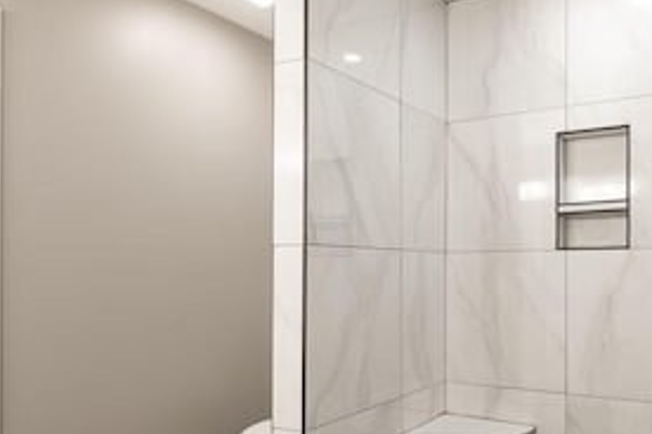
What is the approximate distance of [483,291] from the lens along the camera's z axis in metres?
2.86

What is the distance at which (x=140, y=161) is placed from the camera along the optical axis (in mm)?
3026

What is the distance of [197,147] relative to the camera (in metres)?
3.30

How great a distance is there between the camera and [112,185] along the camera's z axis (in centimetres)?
291

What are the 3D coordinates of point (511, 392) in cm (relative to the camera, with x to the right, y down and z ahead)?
(86, 81, 273)

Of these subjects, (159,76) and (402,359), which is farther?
(159,76)

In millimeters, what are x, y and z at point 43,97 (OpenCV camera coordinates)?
(-1077, -452, 2689)

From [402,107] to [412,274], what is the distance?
73 cm

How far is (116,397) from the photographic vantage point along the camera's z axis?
2.85 metres

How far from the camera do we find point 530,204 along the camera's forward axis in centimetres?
274

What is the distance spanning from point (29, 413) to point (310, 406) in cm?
115

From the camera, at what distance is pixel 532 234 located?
8.93ft

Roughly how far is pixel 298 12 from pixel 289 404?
53.7 inches

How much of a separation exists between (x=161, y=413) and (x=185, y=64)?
1.69 meters

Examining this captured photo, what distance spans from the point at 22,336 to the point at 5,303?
143 mm

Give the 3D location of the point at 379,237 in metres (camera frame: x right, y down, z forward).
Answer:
(0.23, 0.09, 2.53)

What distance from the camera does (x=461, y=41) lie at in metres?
3.03

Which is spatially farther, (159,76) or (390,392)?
(159,76)

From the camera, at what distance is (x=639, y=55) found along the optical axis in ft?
8.14

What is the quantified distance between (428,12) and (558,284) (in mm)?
1392
